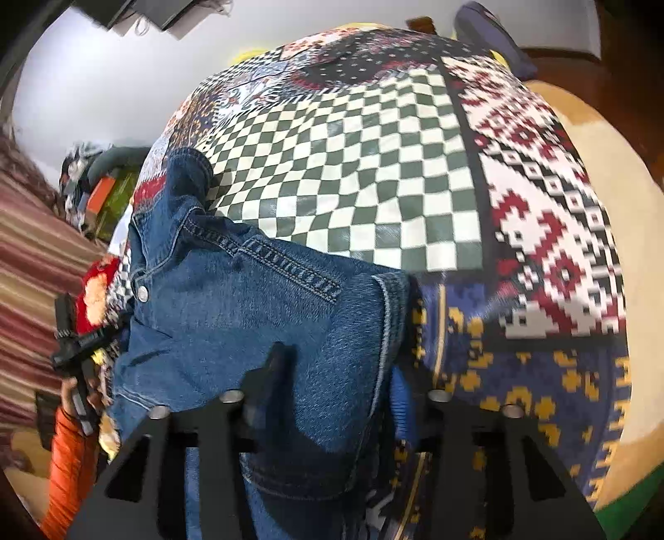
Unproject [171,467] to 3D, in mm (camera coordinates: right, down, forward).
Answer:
(-47, 54, 46)

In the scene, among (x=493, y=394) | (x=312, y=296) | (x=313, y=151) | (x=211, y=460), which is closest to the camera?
(x=211, y=460)

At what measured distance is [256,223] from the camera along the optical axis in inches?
7.10

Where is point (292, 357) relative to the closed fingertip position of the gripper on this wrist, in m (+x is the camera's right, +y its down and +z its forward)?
(-0.021, 0.001, -0.011)

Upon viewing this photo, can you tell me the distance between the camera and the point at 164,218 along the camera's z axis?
0.593ft

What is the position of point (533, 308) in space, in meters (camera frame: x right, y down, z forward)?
(0.088, 0.013, 0.086)

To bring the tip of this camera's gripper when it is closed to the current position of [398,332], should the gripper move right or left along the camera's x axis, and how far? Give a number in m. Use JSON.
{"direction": "right", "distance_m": 0.026}

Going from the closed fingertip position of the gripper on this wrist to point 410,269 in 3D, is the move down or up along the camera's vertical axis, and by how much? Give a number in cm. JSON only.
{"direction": "up", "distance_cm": 4.1}

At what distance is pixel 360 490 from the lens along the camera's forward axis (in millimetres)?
89

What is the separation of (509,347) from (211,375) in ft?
0.55

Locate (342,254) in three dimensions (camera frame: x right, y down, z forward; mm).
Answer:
(4, -14, 146)

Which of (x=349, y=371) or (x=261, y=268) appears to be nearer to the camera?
(x=349, y=371)

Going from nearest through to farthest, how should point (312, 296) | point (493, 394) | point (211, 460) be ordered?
point (211, 460) → point (493, 394) → point (312, 296)

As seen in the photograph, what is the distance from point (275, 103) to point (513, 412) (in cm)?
31.9

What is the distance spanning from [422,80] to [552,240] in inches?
6.78

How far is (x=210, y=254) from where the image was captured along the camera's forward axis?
17.5 centimetres

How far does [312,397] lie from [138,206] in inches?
25.22

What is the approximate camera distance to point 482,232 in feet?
0.35

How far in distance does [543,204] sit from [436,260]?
0.07 m

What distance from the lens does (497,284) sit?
9.9cm

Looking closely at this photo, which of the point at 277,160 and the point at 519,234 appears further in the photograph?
the point at 277,160

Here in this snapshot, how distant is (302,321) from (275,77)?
17.70 inches

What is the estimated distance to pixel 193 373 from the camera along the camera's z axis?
0.15 metres

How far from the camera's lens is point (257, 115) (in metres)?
0.23

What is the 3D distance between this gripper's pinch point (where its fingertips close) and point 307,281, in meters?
0.04

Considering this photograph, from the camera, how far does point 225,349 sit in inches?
5.87

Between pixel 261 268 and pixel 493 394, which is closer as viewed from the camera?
pixel 493 394
